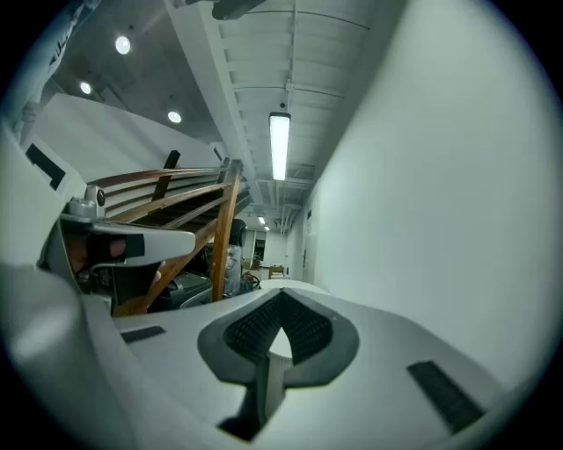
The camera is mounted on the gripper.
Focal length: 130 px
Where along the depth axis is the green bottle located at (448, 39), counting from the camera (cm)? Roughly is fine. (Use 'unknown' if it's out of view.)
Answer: unknown
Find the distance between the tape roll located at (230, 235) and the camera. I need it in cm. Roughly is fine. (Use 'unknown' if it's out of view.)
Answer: unknown
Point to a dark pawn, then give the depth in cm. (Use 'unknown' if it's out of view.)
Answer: unknown
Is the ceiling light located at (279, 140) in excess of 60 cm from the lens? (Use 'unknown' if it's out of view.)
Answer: yes
